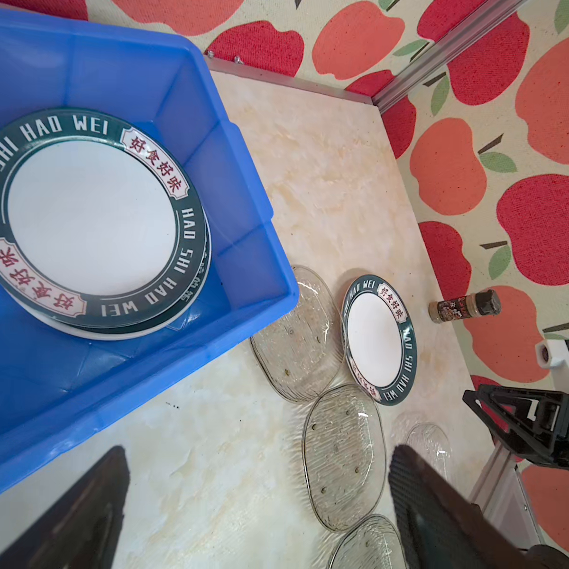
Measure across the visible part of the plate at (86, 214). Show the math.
Physical size ≈ 17.4 cm
Opposite edges: (30, 306), (140, 131)
Apparent size = √((140 − 30)² + (306 − 131)²) = 207 px
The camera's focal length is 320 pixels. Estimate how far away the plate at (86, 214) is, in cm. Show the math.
Depth = focal length × physical size ÷ apparent size = 320 × 17.4 ÷ 207 = 26.9 cm
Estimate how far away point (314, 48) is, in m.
0.527
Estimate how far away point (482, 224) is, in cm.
63.9
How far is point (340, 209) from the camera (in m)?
0.522
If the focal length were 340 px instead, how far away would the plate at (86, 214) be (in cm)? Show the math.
Depth = focal length × physical size ÷ apparent size = 340 × 17.4 ÷ 207 = 28.6 cm
